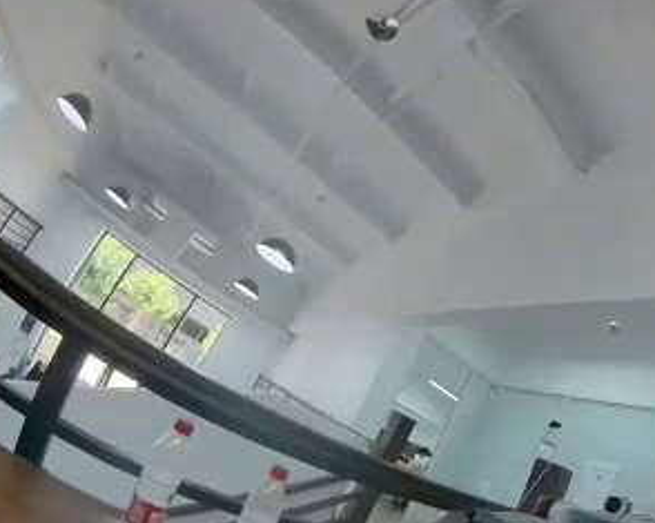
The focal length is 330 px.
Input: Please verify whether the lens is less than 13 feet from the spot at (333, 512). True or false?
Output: true
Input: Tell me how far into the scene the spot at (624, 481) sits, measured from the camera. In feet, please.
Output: approximately 5.9 feet
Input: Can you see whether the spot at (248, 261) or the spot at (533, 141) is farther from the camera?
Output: the spot at (248, 261)
